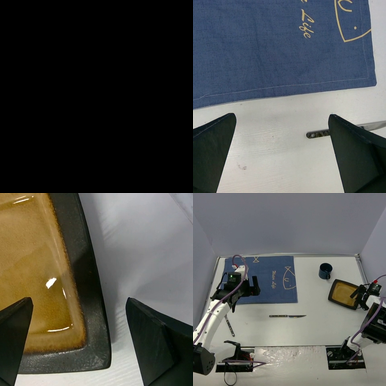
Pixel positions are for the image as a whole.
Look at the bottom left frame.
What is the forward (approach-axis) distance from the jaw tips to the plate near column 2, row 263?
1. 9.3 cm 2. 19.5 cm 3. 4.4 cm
3
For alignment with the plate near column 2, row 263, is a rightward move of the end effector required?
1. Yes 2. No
2
